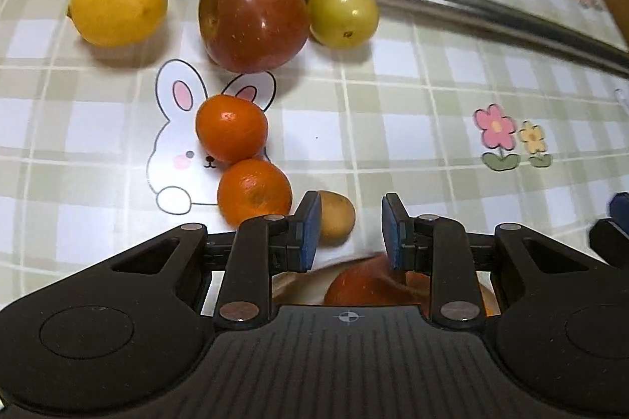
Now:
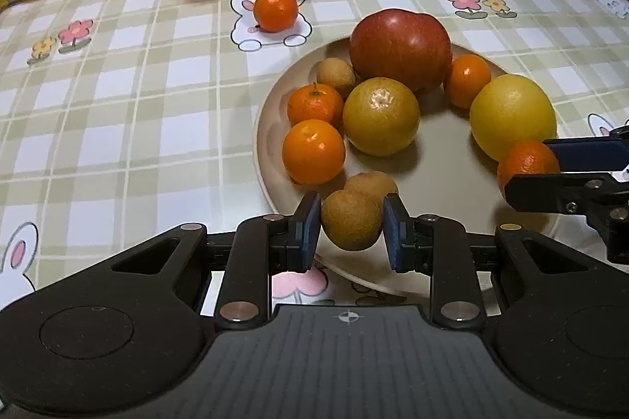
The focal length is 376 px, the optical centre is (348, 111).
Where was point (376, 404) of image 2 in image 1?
on the gripper
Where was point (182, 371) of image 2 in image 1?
on the gripper
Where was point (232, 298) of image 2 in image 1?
on the gripper
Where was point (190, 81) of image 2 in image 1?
[87, 262]
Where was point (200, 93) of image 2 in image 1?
hidden
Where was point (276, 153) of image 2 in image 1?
out of view
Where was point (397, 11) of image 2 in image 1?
hidden
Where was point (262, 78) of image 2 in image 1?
hidden
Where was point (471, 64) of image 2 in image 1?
hidden
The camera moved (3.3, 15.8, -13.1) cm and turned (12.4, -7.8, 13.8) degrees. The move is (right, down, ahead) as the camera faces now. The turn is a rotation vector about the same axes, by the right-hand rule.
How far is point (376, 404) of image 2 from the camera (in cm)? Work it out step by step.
Match in image 1: it moves with the camera, so can't triangulate
Depth ~ 4.0 cm
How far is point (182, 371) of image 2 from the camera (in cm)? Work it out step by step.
Match in image 1: it moves with the camera, so can't triangulate
Depth ~ 4.2 cm
